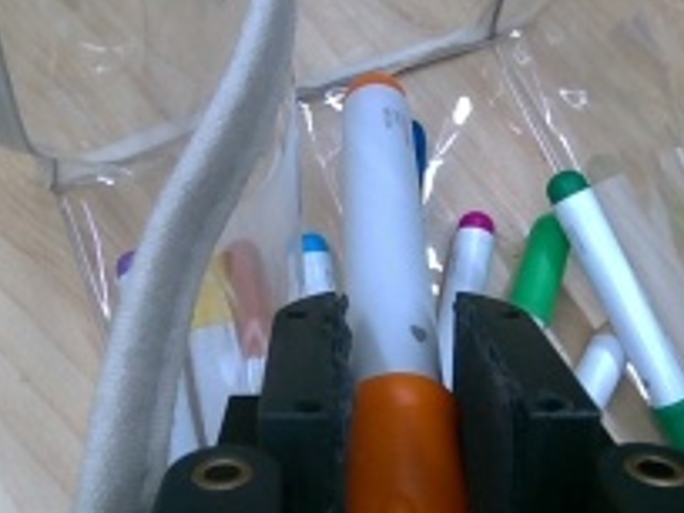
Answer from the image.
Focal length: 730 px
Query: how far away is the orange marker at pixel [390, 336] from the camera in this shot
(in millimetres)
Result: 114 millimetres
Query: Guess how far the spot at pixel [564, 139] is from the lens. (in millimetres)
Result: 314 millimetres
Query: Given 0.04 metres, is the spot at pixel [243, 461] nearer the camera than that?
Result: nope
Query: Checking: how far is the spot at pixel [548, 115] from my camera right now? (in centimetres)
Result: 31.8 centimetres
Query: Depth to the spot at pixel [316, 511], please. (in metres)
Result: 0.075 metres
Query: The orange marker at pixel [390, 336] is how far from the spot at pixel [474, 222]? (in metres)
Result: 0.174 metres
